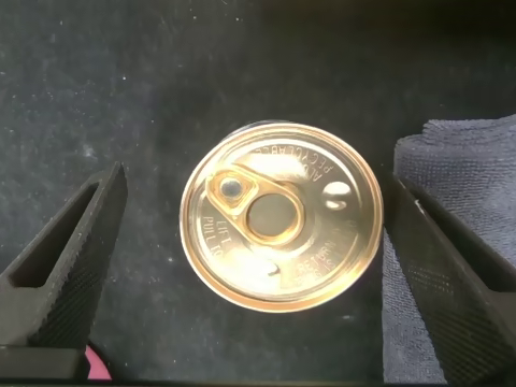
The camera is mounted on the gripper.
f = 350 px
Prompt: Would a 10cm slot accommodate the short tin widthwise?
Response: yes

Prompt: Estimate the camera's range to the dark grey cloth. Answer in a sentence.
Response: The dark grey cloth sits about 11.9cm away.

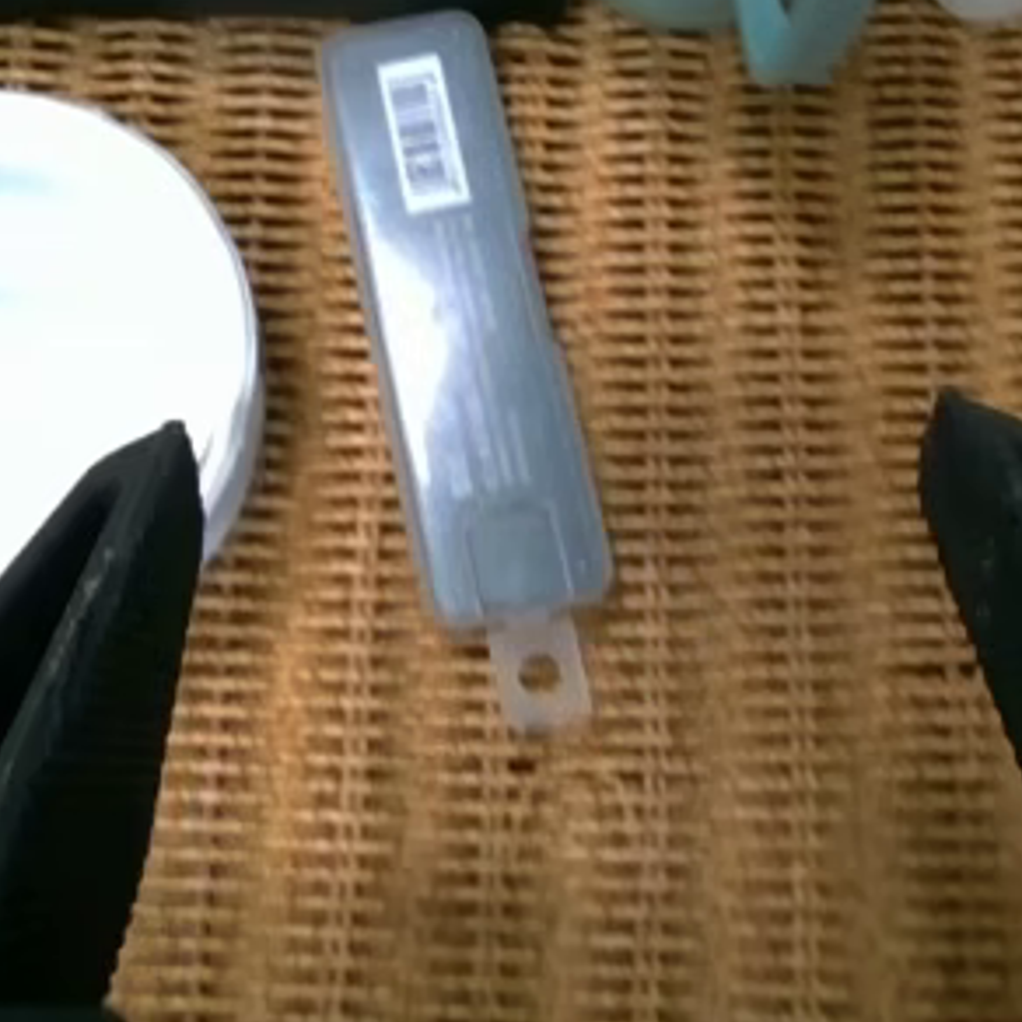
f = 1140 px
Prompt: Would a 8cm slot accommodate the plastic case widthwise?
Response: yes

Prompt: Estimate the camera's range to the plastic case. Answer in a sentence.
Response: The plastic case sits about 21.7cm away.

